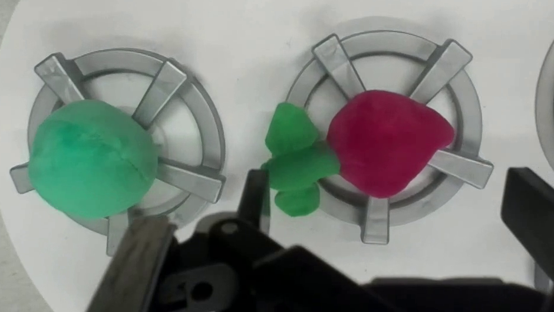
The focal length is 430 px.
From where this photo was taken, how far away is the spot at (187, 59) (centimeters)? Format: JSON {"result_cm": 29.3}
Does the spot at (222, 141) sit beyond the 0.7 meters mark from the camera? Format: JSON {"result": false}
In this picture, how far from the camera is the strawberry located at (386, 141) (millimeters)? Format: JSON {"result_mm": 234}
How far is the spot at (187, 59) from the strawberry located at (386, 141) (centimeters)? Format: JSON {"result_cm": 14.5}
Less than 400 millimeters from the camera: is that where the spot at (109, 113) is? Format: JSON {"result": true}
